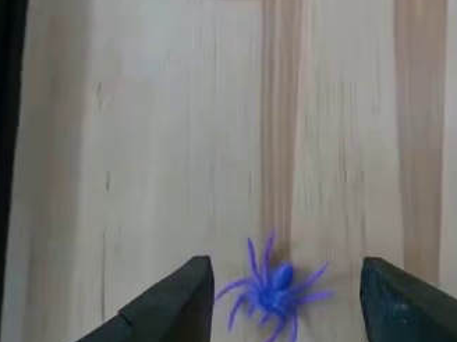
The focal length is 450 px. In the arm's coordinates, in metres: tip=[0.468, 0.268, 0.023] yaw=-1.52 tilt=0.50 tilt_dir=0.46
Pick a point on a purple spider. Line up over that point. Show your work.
Purple spider: at (270, 294)
Going straight down, the gripper lands at: (303, 275)
Gap right in the picture: about -0.008 m
Gap up in the picture: about -0.006 m
Picture right, in the arm's axes = (cos(yaw), sin(yaw)) = (cos(-1.52), sin(-1.52)) = (0.051, -0.999)
Picture up, in the arm's axes = (-sin(yaw), cos(yaw)) = (0.999, 0.051)
Move = gap right * picture right + gap up * picture up = -0.008 * (0.051, -0.999) + (-0.006) * (0.999, 0.051) = (-0.006, 0.008) m
Target = tip + move = (0.468, 0.268) + (-0.006, 0.008) = (0.462, 0.276) m
Length of the move = sqrt((-0.006)^2 + 0.008^2) = 0.010 m
Already lined up (within 0.02 m)? 0.010 < 0.02, so yes
